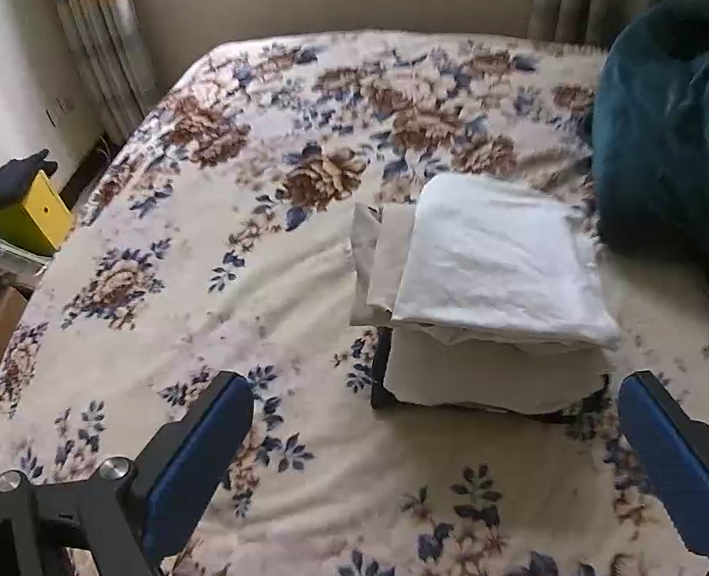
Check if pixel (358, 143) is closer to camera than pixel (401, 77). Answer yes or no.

yes

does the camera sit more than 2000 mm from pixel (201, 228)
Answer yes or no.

no

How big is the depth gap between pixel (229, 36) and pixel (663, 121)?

1098 mm

